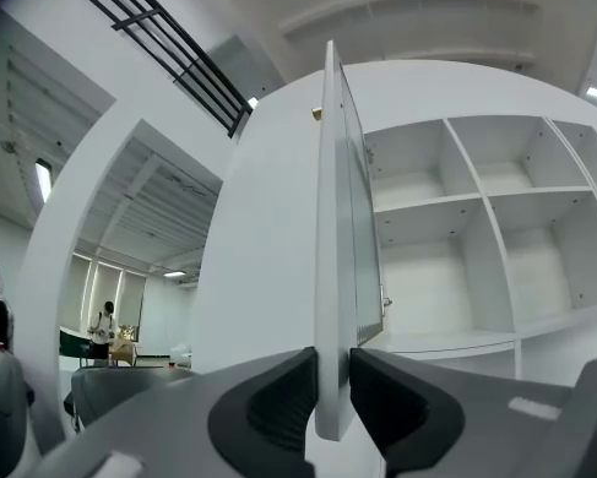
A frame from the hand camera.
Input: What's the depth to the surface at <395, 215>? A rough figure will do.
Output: roughly 0.4 m
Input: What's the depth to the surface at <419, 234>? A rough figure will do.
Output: roughly 0.5 m
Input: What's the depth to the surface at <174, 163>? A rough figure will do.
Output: roughly 1.3 m
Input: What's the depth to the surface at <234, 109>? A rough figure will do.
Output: roughly 1.9 m
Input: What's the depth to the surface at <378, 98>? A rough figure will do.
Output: roughly 1.0 m
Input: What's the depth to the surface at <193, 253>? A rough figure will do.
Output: roughly 3.1 m
